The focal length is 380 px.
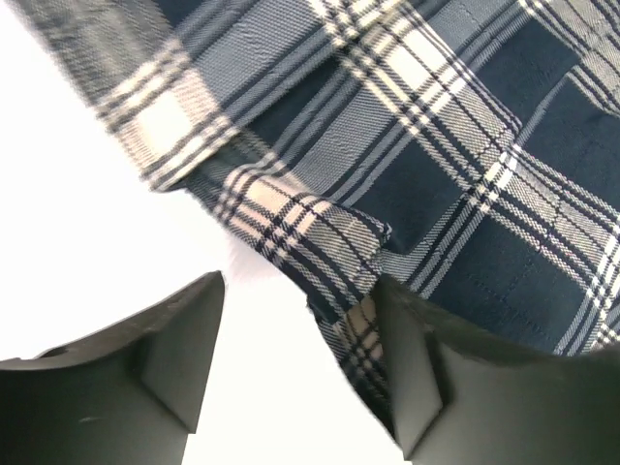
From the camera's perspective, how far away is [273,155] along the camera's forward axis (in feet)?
0.49

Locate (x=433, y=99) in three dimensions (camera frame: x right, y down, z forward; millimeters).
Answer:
(48, -55, 149)

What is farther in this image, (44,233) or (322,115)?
(44,233)

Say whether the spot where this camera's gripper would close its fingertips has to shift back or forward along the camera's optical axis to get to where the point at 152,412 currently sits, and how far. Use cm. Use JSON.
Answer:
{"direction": "back", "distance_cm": 6.7}

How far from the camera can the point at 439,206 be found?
15.3cm

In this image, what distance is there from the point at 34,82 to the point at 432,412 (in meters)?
0.20

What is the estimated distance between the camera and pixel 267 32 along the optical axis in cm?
13.6

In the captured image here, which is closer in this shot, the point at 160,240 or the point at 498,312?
the point at 498,312

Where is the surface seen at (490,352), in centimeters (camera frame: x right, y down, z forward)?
(3.3, 2.1, 7.0)

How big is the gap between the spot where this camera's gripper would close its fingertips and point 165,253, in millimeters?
79

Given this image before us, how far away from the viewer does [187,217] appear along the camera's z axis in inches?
7.27

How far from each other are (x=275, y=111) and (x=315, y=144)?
0.065 ft

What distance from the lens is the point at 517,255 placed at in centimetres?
15.2

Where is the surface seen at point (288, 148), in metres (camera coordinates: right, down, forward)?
(-0.010, -0.035, 0.149)

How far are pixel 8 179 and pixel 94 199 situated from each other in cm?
3.8

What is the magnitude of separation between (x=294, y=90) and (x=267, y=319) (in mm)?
111

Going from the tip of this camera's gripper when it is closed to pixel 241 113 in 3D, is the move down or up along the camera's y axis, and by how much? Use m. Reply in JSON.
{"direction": "up", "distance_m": 0.063}

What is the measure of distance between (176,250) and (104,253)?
1.39 inches

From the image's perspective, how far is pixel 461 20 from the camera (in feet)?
0.49

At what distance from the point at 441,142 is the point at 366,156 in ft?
0.10

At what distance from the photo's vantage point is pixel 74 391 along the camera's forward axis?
0.06 m

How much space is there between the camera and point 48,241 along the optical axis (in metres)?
0.18

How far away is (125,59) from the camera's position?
13.2cm

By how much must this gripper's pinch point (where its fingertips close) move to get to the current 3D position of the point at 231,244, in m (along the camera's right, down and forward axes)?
(-0.034, -0.013, 0.038)
